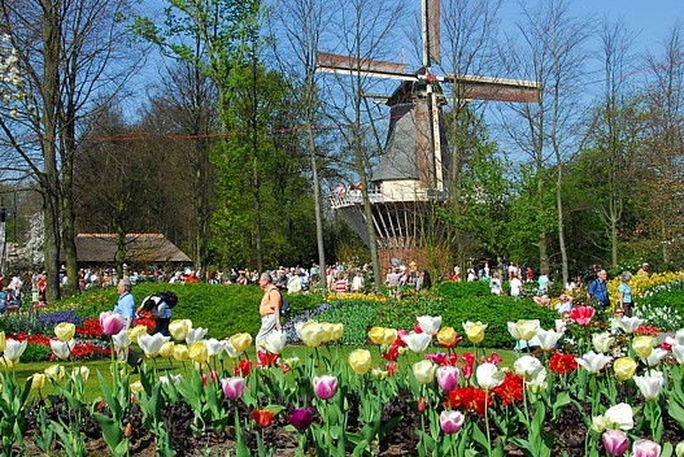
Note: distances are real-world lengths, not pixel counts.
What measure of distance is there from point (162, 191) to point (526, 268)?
20.9m

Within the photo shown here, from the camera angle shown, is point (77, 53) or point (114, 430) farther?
point (77, 53)

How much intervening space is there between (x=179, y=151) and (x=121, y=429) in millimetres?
40694

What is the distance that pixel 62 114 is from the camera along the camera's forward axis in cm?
2434

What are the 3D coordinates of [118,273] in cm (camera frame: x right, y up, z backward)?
(-863, -173, -3307)

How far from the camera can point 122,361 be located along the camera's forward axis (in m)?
5.24

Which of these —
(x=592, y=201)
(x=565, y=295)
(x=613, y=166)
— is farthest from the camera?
(x=592, y=201)

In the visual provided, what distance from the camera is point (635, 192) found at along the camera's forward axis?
40628 mm

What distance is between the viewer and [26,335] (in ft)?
49.0

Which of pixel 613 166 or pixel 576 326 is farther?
pixel 613 166

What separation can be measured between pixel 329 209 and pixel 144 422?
4716 cm

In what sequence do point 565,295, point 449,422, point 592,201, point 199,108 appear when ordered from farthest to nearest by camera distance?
point 592,201
point 199,108
point 565,295
point 449,422

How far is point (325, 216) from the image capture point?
5387 cm

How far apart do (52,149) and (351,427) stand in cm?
2046

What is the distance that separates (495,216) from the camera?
30085 millimetres

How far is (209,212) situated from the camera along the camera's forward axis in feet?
136

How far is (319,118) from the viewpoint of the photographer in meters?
31.3

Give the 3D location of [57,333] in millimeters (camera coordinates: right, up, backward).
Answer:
(-1663, -611, -4982)

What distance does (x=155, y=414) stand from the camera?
4.65 metres

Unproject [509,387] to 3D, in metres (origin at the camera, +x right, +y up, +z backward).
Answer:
(0.89, -0.84, -4.60)

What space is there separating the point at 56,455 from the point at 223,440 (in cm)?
95

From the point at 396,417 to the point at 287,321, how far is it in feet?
45.3

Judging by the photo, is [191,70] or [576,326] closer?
[576,326]
